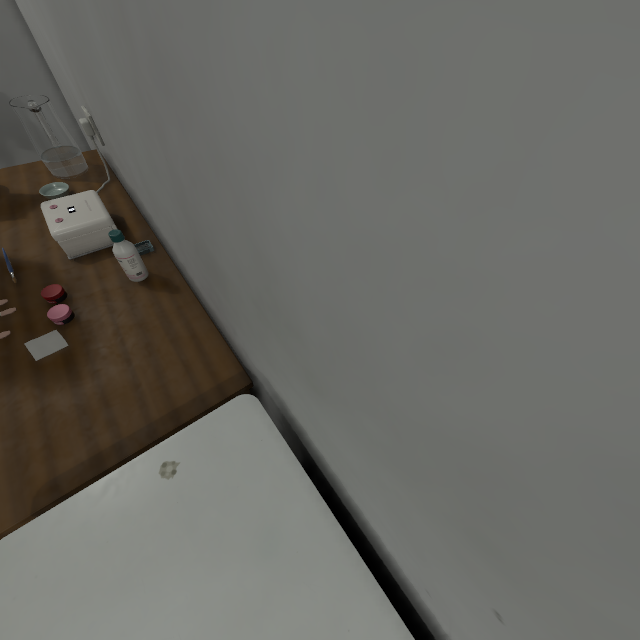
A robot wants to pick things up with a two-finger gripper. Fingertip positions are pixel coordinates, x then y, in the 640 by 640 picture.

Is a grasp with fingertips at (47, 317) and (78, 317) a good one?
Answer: Yes

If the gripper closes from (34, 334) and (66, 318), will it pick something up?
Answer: No

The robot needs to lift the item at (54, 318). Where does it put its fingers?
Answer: [[48, 325], [78, 308]]

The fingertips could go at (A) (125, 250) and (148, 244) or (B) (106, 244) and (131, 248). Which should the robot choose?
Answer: B

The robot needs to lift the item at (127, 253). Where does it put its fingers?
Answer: [[109, 248], [133, 241]]

